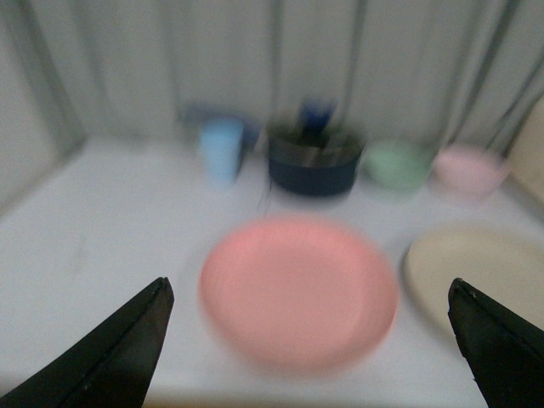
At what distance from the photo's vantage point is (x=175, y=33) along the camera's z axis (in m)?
0.558

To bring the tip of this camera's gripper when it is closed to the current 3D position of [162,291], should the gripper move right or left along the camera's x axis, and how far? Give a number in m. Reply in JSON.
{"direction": "left", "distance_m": 0.039}

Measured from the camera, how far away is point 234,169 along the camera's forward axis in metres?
0.613

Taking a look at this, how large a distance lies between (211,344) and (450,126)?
58.0 cm

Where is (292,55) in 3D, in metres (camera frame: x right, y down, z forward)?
(0.035, -0.255, 0.561)

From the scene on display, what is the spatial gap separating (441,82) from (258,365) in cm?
56.1

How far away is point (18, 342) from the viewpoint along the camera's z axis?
34.2 centimetres

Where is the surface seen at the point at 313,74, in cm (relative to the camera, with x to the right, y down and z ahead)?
(7.2, -23.3, 58.4)

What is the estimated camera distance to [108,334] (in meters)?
0.074

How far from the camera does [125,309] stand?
0.271 feet

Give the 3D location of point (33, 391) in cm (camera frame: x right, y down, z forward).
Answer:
(-4.3, 3.3, 6.0)

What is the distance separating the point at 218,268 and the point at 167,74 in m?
0.386

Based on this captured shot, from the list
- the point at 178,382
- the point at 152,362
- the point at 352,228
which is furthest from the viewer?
the point at 352,228

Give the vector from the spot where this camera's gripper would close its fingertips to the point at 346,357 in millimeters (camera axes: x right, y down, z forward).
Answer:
(63, 122, 225)

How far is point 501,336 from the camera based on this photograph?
7.8 centimetres

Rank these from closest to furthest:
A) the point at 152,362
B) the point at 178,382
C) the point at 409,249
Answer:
1. the point at 152,362
2. the point at 178,382
3. the point at 409,249

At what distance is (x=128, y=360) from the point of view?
0.077m

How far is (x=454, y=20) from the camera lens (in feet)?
1.751

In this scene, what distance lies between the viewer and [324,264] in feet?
1.418

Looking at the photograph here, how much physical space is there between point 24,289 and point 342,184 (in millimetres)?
462

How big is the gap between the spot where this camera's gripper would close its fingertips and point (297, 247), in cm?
35.7

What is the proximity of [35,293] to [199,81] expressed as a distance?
420 millimetres

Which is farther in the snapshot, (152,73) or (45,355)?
(152,73)

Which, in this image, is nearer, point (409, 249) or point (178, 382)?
point (178, 382)

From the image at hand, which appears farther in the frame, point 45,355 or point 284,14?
point 284,14

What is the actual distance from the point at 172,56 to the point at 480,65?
0.531m

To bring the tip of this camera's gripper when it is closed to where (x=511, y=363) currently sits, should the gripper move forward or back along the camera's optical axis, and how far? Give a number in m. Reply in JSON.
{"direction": "back", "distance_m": 0.026}
